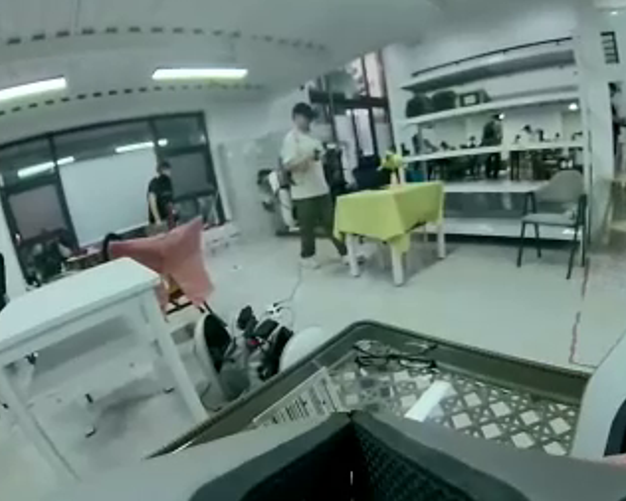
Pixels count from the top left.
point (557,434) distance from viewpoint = 0.262 m.
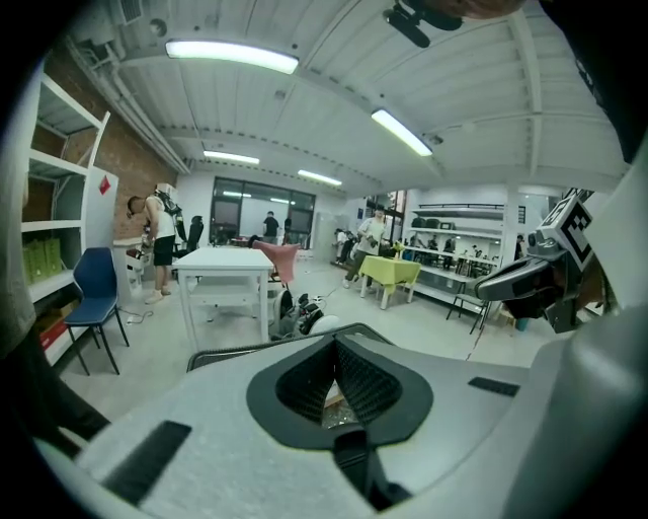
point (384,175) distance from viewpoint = 3.601 m.
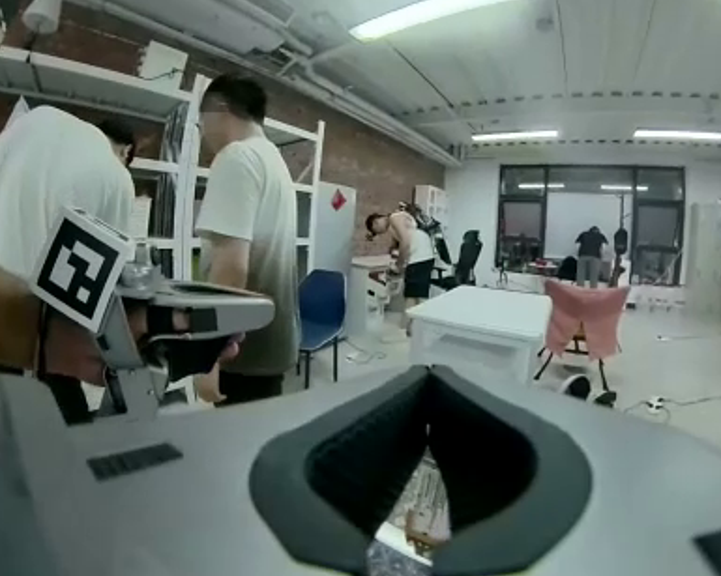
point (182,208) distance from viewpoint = 1.541 m.
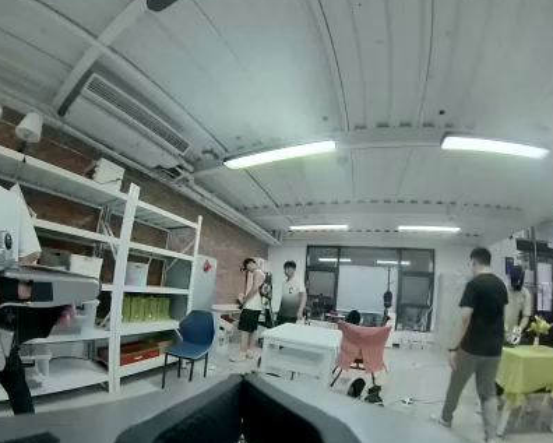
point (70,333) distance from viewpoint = 1.026 m.
